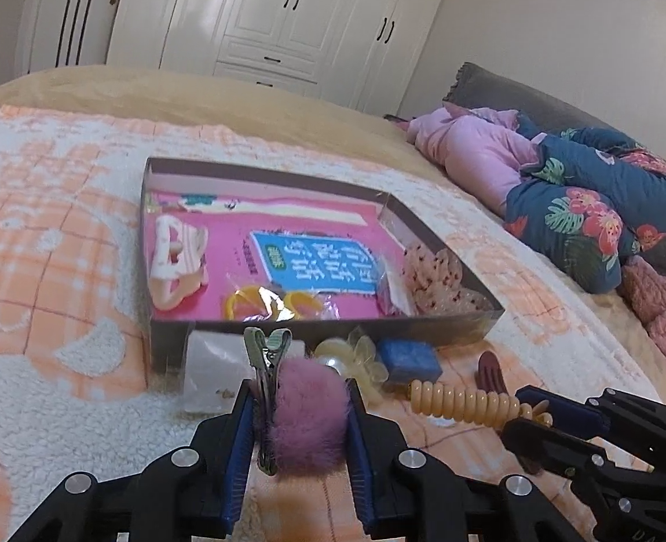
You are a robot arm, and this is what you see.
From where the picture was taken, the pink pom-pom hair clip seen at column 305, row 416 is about 9cm away.
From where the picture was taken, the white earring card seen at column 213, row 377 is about 16cm away.
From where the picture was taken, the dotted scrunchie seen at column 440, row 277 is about 34cm away.
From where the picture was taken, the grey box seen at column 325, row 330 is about 20cm away.
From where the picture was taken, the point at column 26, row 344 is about 14cm away.
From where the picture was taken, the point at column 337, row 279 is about 31cm away.
